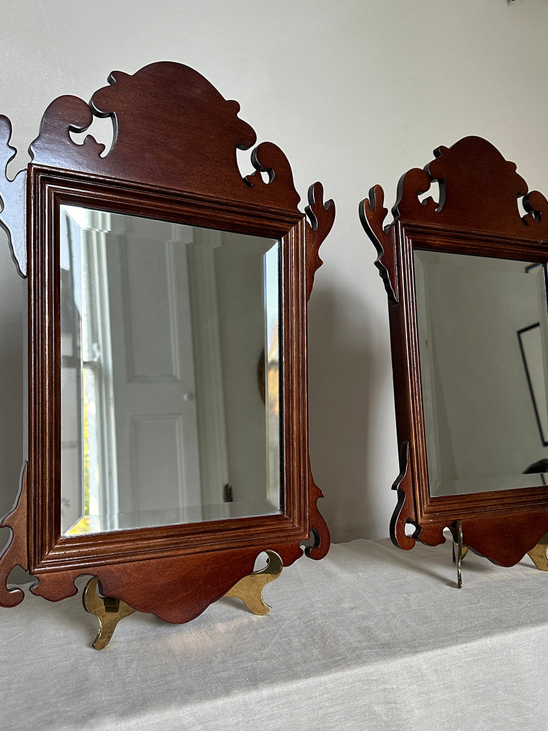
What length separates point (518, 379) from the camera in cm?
100

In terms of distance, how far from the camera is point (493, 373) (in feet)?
3.21

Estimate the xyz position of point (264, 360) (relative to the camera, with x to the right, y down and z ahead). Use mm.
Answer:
(-13, -6, 843)

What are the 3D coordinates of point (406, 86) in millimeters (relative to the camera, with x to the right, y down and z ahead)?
(303, -638, 1380)

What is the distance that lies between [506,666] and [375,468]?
1.97 ft

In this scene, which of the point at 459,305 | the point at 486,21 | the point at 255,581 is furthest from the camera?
the point at 486,21

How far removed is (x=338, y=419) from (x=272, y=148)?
0.59 metres

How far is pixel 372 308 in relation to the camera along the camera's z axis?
4.28ft

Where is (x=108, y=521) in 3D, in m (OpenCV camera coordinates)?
(-0.20, 0.19, 0.72)

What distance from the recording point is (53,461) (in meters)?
0.68

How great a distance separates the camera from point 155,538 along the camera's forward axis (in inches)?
28.6

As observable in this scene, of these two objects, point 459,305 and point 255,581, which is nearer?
point 255,581

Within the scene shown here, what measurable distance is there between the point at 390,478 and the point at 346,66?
0.91 meters

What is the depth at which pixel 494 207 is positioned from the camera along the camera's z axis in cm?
101

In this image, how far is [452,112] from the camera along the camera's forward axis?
4.68 ft

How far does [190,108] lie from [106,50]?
0.42 meters

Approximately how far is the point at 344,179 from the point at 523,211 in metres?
0.45

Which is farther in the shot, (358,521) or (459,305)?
(358,521)

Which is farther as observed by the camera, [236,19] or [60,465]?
[236,19]

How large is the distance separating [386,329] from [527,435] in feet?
1.39

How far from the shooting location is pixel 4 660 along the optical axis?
66 centimetres

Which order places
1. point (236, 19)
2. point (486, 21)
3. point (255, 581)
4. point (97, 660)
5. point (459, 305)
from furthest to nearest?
point (486, 21) > point (236, 19) > point (459, 305) > point (255, 581) > point (97, 660)

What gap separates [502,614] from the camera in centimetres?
77
